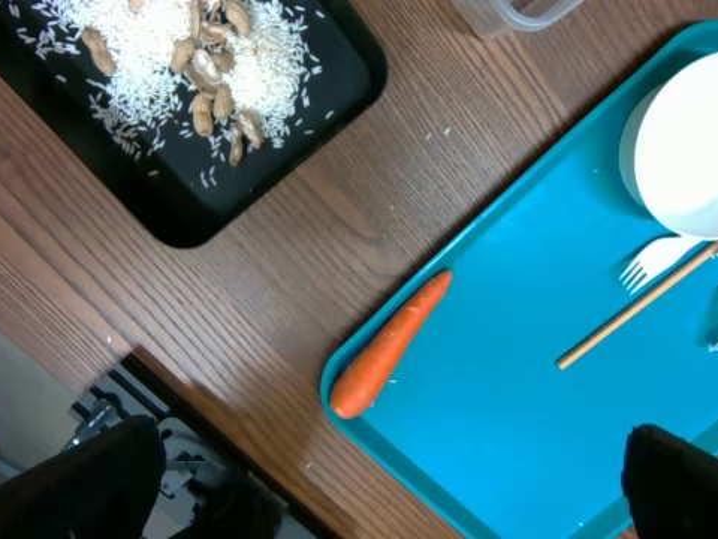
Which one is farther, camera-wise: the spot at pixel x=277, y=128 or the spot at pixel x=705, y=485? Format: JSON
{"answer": "spot at pixel x=277, y=128"}
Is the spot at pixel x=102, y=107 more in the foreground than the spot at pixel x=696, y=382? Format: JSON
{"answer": true}
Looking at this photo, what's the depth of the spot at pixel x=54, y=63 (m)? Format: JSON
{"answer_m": 0.328}
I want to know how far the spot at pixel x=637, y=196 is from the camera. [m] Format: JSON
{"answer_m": 0.318}
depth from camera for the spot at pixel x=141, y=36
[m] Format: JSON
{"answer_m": 0.317}
